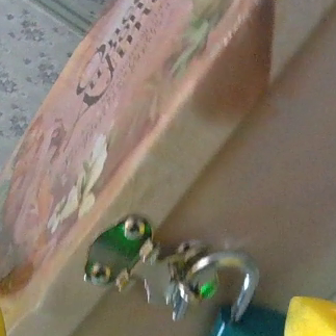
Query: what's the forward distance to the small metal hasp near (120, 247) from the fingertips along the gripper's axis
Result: 1.3 cm
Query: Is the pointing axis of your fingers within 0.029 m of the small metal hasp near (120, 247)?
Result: yes
